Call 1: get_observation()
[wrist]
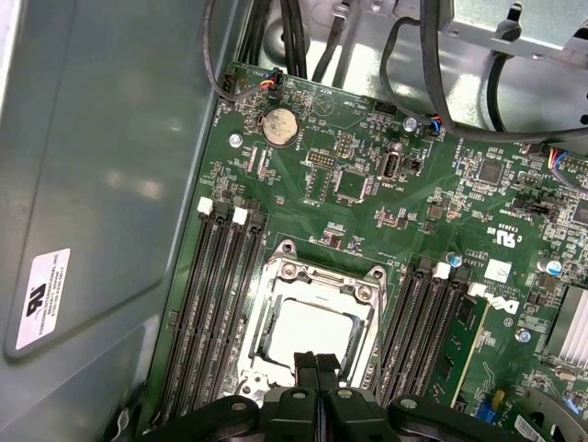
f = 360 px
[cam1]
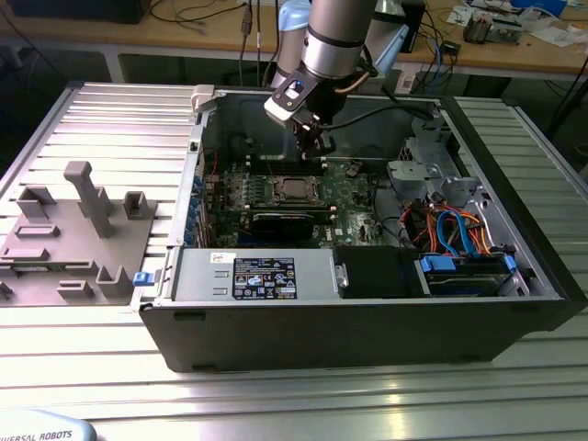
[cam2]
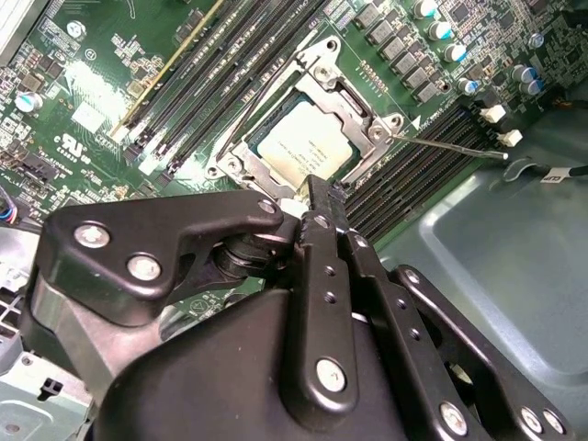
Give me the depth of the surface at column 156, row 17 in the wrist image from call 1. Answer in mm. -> Estimated at 132 mm.
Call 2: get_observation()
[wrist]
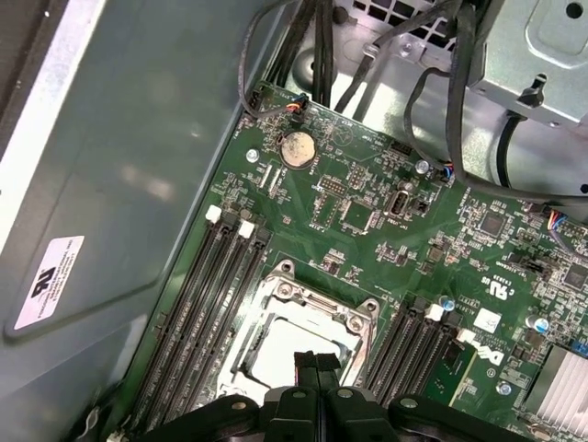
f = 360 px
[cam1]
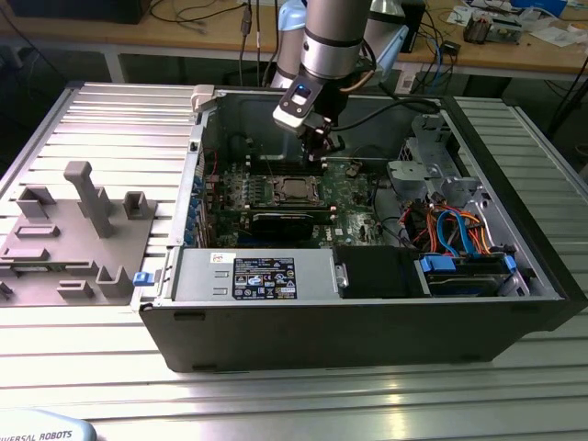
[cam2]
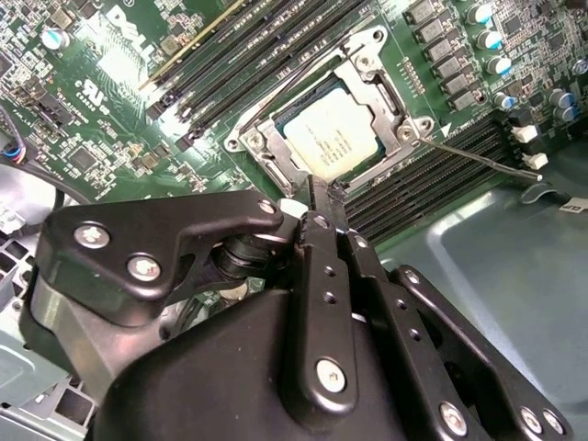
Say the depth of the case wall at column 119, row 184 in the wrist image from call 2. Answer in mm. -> Somewhere near 128 mm.
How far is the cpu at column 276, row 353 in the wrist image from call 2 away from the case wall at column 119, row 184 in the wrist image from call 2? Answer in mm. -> 134 mm
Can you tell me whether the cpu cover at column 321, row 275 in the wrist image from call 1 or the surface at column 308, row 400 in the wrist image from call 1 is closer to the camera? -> The surface at column 308, row 400 in the wrist image from call 1 is nearer.
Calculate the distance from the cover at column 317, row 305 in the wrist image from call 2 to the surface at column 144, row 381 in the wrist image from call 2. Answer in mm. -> It's about 118 mm.
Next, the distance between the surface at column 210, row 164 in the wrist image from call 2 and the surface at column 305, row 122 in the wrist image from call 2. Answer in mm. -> It comes to 62 mm.
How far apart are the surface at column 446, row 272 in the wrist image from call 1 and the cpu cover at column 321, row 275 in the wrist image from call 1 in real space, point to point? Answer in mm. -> 68 mm or so.
